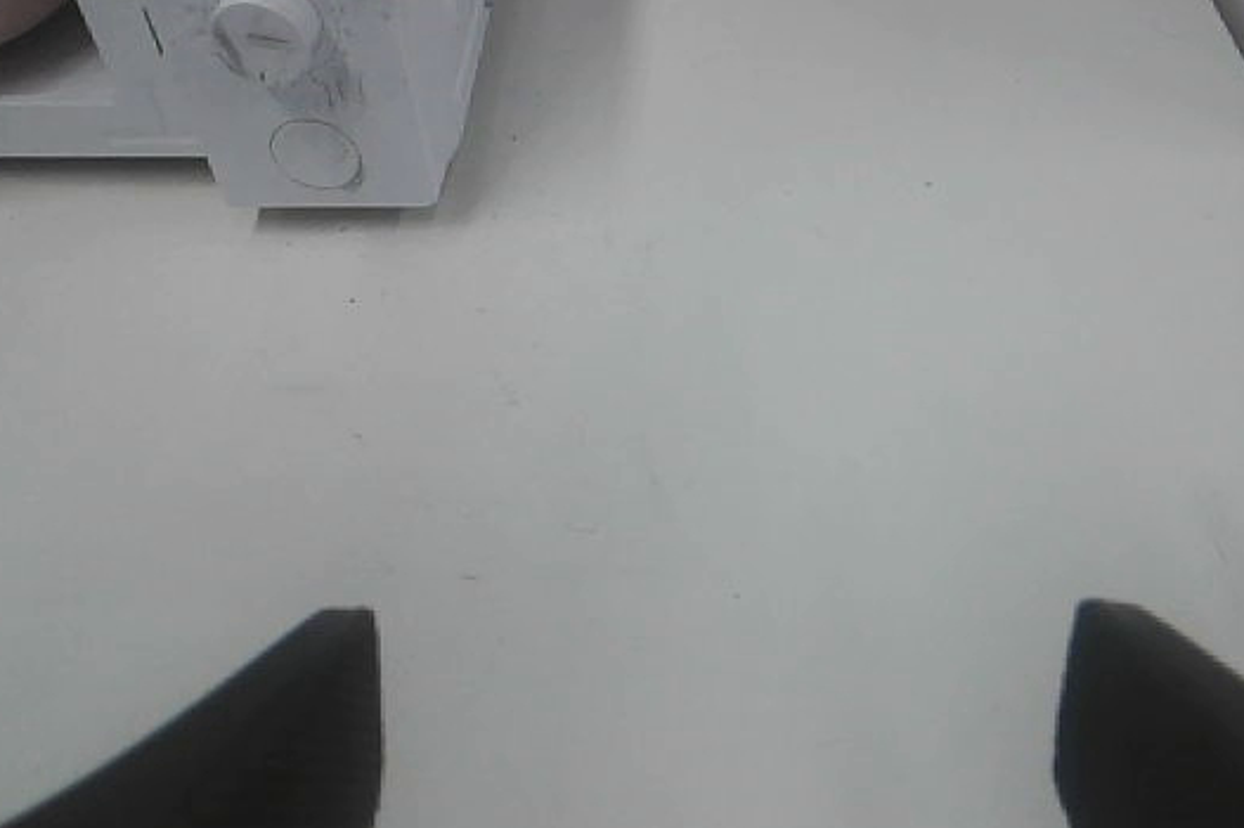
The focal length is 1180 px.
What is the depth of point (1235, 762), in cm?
8.7
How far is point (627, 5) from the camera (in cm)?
65.7
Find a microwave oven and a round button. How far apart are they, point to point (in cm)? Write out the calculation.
Microwave oven: at (282, 20), depth ≈ 43.4 cm
Round button: at (313, 154), depth ≈ 49.8 cm
Gap across the image ≈ 3.8 cm
Depth gap = 49.8 − 43.4 = 6.4 cm
Total distance = √(gap across the image² + depth gap²) = √(3.8² + 6.4²) = 7.4 cm
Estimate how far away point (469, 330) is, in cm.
48.9
